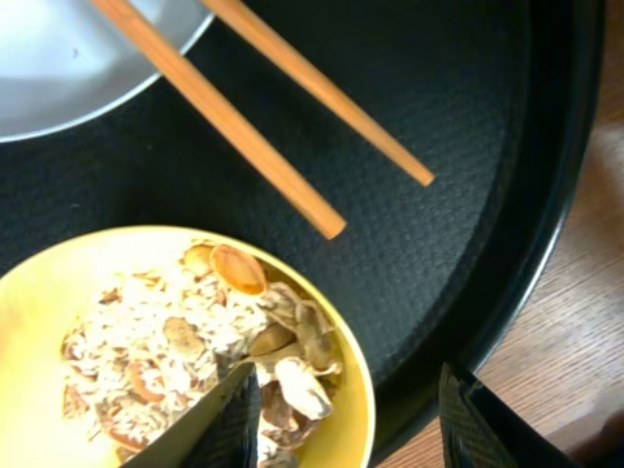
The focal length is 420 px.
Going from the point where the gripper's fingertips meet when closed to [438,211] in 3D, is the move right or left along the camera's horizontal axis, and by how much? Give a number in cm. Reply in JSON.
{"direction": "right", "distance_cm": 4.2}

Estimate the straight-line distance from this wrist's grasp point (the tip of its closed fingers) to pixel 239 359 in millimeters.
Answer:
61

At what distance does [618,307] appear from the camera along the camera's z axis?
0.177m

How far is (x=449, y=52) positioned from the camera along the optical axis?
15.1 cm

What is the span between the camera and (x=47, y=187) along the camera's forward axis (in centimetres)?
16.0

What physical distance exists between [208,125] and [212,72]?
0.018m

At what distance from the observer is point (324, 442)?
139 mm

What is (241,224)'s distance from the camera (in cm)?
16.4

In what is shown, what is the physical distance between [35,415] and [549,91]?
21.4 centimetres

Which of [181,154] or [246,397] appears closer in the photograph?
[246,397]

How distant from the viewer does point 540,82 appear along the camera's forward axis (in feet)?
0.486

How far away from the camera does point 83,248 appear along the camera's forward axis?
131 mm

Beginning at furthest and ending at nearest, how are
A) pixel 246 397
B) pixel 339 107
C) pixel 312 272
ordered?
1. pixel 312 272
2. pixel 339 107
3. pixel 246 397

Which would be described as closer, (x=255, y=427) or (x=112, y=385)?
(x=255, y=427)

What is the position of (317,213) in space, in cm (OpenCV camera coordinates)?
(0.2, -0.6, 12.6)

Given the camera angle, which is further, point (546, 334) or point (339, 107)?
point (546, 334)

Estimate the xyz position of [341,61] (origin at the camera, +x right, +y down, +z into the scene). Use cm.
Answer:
(1.1, -6.2, 15.2)

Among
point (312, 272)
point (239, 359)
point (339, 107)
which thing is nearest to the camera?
point (339, 107)

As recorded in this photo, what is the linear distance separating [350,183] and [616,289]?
13.0 centimetres

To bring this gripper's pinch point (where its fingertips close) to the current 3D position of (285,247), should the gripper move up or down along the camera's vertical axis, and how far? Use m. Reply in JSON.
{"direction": "up", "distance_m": 0.029}

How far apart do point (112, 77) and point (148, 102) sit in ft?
0.044

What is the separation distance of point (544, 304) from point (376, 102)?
0.114m

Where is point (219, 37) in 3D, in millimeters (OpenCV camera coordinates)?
(-32, -68, 150)

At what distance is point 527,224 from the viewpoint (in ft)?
0.502

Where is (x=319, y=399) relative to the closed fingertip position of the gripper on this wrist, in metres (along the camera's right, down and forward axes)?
(-0.006, 0.020, 0.042)

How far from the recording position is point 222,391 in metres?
0.079

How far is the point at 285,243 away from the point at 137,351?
0.065m
